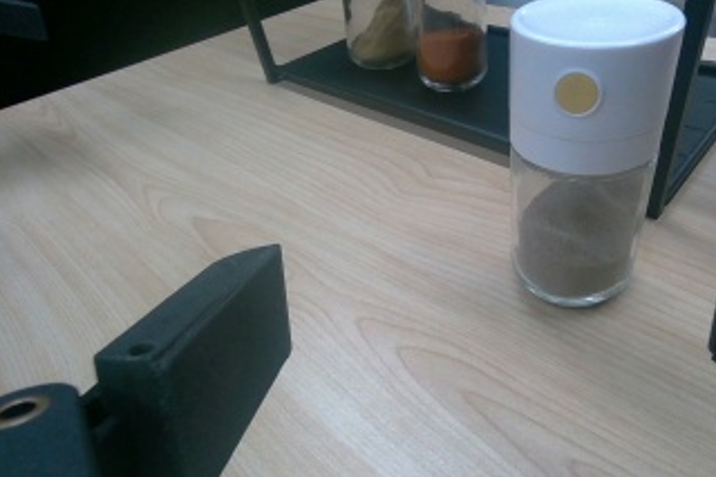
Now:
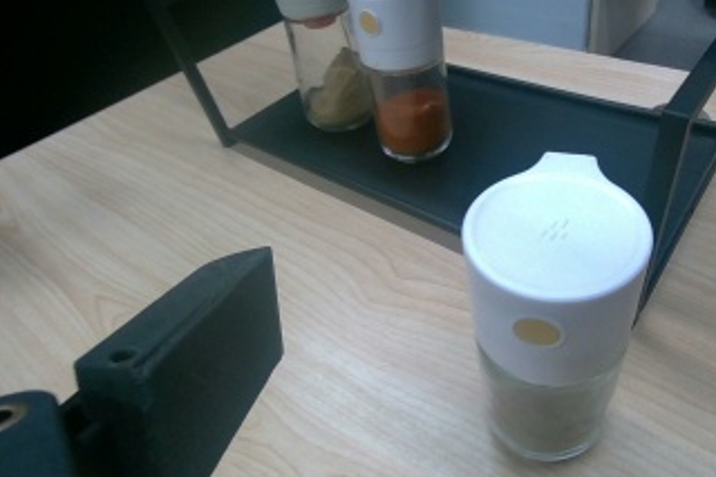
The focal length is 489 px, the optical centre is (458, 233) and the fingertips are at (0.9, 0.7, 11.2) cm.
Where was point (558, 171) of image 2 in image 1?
out of view
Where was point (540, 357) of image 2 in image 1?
[575, 130]
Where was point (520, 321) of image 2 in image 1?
[562, 79]
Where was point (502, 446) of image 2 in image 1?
[525, 297]
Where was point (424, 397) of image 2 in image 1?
[451, 263]
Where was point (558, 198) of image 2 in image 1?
[601, 1]
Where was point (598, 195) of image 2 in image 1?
[635, 1]
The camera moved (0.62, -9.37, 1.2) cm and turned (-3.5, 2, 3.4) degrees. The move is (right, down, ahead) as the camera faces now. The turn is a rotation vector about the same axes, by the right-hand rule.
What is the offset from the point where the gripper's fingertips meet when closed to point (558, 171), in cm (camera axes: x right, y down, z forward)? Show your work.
In image 1: out of view, so can't triangulate
Estimated depth ≈ 20.0 cm
Right of the camera = (x - centre x) × depth / focal length = (558 - 458) × 20.0 / 489 = 4.1 cm
Down from the camera = (y - centre y) × depth / focal length = (171 - 233) × 20.0 / 489 = -2.5 cm
From the fingertips = (right, down, depth) - fingertips = (4.1, -2.5, 20.0) - (0.9, 0.7, 11.2) = (3.2, -3.2, 8.8) cm
Between the fingers? no
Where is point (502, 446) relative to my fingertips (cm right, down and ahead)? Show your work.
In image 1: (525, 297)
Lens distortion: small
Corrected for the turn = (525, 297) rotated by (3.5, -2, -3.4) degrees = (510, 263)
Parallax in y = 263 - 446 = -183 px
Pixels from centre = 263 - 233 = 30 px
Depth = (focal length × move down - pixels from centre × move ahead) / parallax = (489 × (-9.37) - 30 × 1.2) / (-183) = (-4581.93 - 36) / (-183) = -4617.93 / (-183) = 25.2 cm
Right of the camera = (x - centre x) × depth / focal length = (502 - 458) × 25.2 / 489 = 2.3 cm
Down from the camera = (y - centre y) × depth / focal length = (446 - 233) × 25.2 / 489 = 11.0 cm
From the fingertips = (right, down, depth) - fingertips = (2.3, 11.0, 25.2) - (0.9, 0.7, 11.2) = (1.4, 10.3, 14.0) cm
Between the fingers? no
